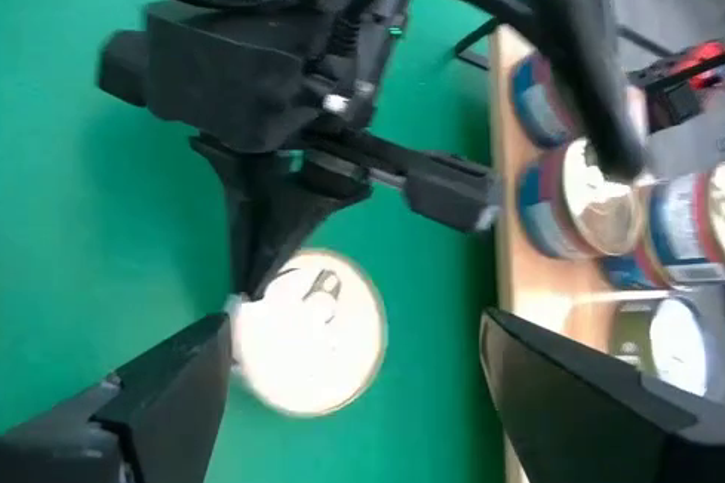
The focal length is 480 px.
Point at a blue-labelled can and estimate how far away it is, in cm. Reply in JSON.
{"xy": [577, 211], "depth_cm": 31.6}
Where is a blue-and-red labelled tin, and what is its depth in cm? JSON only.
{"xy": [713, 221], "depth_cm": 31.2}
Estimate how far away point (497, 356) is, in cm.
10.1
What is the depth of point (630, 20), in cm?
212.5
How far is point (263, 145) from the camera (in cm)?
14.8
